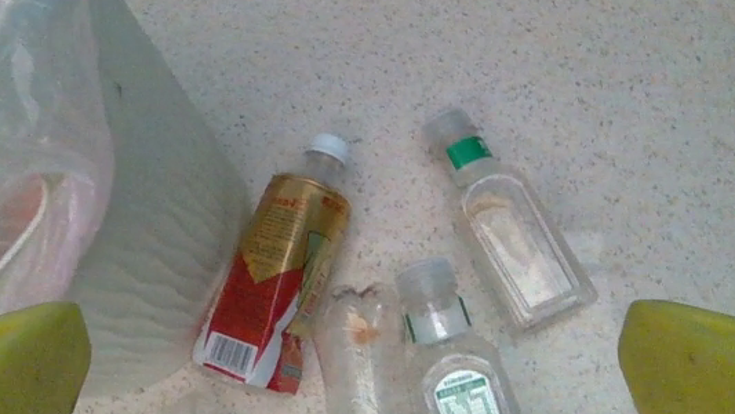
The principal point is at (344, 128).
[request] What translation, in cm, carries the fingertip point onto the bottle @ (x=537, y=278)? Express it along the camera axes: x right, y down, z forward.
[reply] (11.7, 5.7, 23.7)
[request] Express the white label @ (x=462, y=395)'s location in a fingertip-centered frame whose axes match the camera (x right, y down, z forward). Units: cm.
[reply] (6.6, 11.7, 21.2)
